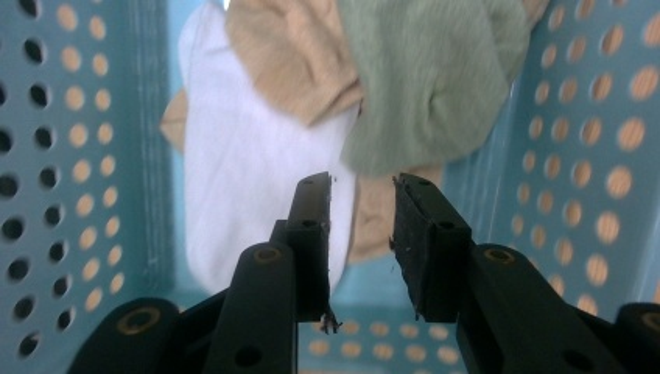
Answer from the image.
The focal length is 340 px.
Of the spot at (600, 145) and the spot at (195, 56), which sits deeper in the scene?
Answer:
The spot at (195, 56)
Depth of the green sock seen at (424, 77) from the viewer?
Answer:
Roughly 5.4 inches
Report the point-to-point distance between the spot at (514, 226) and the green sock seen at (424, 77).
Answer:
Roughly 3.3 inches
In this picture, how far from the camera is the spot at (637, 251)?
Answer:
Roughly 3.9 inches
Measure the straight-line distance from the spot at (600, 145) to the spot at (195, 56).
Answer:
Roughly 6.4 inches
